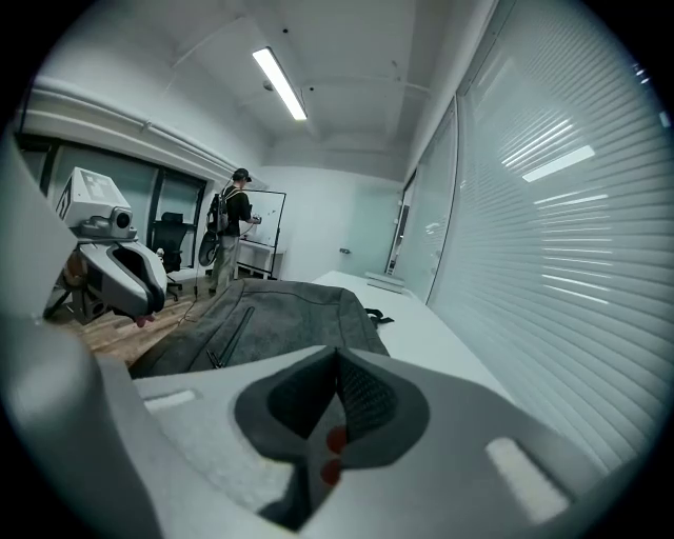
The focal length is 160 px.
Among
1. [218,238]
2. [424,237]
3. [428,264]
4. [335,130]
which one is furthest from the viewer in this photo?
[335,130]

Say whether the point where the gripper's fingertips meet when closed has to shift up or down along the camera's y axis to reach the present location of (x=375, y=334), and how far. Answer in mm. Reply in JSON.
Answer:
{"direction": "down", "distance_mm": 71}

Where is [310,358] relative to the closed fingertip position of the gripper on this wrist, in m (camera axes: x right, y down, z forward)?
(-0.011, 0.004, -0.015)

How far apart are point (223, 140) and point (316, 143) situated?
6.072 feet

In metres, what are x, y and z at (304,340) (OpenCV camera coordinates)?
(-0.058, 0.123, 0.252)

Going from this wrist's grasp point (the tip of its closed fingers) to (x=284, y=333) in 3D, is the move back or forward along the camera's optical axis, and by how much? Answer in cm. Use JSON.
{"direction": "forward", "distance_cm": 14.6}

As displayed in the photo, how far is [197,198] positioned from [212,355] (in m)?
3.527

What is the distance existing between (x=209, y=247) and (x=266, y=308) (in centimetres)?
202.6

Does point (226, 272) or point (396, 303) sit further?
point (226, 272)

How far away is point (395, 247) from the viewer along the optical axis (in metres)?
2.694

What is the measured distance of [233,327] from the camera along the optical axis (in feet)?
0.752

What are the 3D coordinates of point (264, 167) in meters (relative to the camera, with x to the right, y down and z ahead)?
(-1.721, -2.333, 3.133)

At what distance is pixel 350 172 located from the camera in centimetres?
280.9

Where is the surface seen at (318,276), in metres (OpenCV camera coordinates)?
(-0.398, 0.161, 3.073)

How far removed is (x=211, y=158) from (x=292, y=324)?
3.035 m

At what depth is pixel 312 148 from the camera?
9.554 feet

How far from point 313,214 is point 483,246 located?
2.912 meters

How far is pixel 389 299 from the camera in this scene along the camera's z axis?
2.536ft

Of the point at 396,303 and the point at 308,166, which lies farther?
the point at 308,166

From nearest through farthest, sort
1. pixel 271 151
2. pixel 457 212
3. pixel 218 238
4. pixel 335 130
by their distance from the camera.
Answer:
pixel 457 212
pixel 218 238
pixel 335 130
pixel 271 151

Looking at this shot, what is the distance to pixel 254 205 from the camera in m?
2.492

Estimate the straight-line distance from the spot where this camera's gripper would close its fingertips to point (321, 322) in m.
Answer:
0.210

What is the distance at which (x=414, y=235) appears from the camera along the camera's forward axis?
4.598 ft

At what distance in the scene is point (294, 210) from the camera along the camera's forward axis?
3062 mm

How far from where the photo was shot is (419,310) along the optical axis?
0.703m

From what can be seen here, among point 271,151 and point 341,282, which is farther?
point 271,151

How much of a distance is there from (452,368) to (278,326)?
15.79 inches
